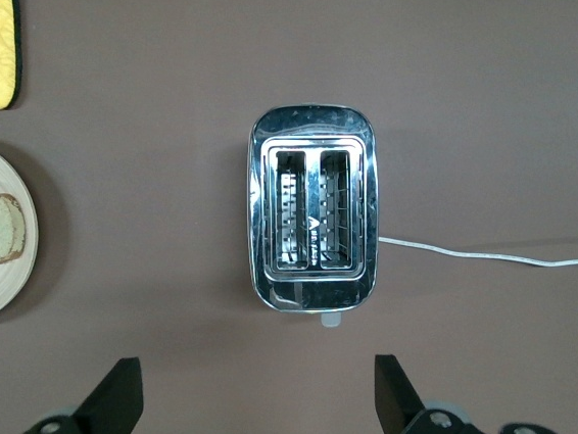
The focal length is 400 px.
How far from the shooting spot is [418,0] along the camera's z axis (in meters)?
0.644

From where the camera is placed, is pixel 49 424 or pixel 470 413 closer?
pixel 49 424

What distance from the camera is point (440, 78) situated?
649 millimetres

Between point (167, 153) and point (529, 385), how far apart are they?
72.1cm

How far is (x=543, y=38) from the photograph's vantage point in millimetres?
652

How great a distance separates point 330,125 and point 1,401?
2.271 ft

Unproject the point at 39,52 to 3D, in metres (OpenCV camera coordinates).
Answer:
(-0.401, -0.264, 0.625)

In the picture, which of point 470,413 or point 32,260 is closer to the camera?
point 32,260

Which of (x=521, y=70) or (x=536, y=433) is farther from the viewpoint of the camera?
(x=521, y=70)

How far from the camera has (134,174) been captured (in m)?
0.638

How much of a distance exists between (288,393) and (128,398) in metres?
0.574

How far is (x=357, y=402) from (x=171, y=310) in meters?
0.349

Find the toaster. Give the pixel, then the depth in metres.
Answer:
[312, 207], 0.467 metres

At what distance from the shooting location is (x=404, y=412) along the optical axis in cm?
11.3

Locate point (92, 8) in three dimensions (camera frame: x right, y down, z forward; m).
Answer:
(-0.316, -0.335, 0.627)

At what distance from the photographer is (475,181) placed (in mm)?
656

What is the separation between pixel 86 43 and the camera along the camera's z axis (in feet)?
2.060

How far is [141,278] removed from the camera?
25.36 inches
